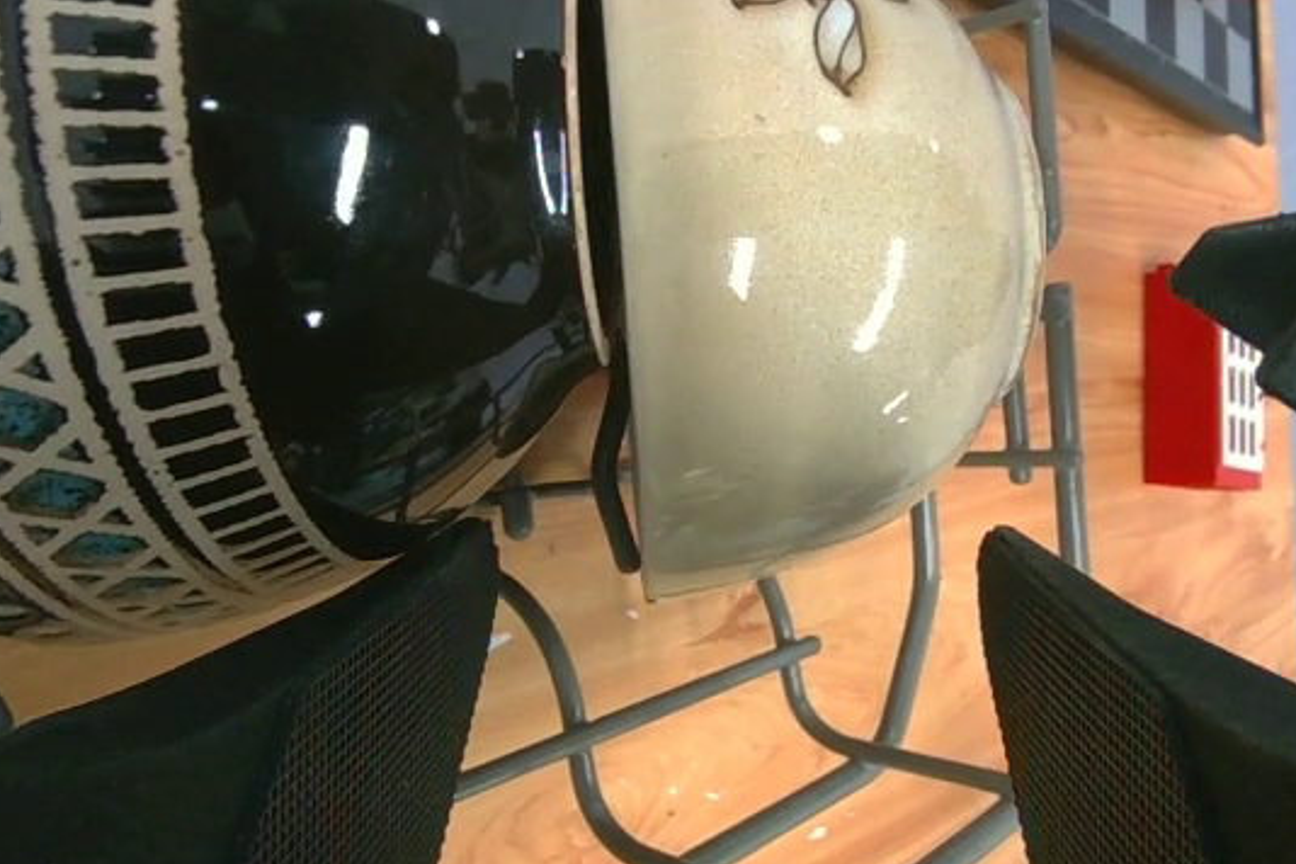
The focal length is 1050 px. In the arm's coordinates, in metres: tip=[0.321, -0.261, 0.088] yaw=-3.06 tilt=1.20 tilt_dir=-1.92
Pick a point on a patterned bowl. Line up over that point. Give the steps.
Patterned bowl: at (137, 270)
Spot straight below the gripper: (732, 546)
Error right in the image ≈ -0.085 m
Error up in the image ≈ 0.019 m
Image right, in the arm's axes = (cos(yaw), sin(yaw)) = (cos(-3.06), sin(-3.06)) = (-0.997, -0.082)
Image up, in the arm's axes = (-sin(yaw), cos(yaw)) = (0.082, -0.997)
Move = error right · image right + error up · image up = -0.085 · (-0.997, -0.082) + 0.019 · (0.082, -0.997) = (0.086, -0.012) m
Goal = tip + move = (0.321, -0.261) + (0.086, -0.012) = (0.407, -0.273) m
Distance to move = √(0.086² + (-0.012)²) = 0.087 m
Already lined up (within 0.02 m)? 0.087 ≥ 0.02, so no
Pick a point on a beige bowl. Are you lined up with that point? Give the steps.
Beige bowl: at (821, 144)
Spot straight below the gripper: (732, 546)
Error right in the image ≈ -0.016 m (measured in the arm's xy plane; from this camera angle, the point appears right of the landing spot)
Error up in the image ≈ 0.047 m
Image right, in the arm's axes = (cos(yaw), sin(yaw)) = (cos(-3.06), sin(-3.06)) = (-0.997, -0.082)
Image up, in the arm's axes = (-sin(yaw), cos(yaw)) = (0.082, -0.997)
Move = error right · image right + error up · image up = -0.016 · (-0.997, -0.082) + 0.047 · (0.082, -0.997) = (0.020, -0.046) m
Goal = tip + move = (0.321, -0.261) + (0.020, -0.046) = (0.341, -0.307) m
Distance to move = √(0.020² + (-0.046)²) = 0.050 m
Lined up (within 0.02 m)? 0.050 ≥ 0.02, so no
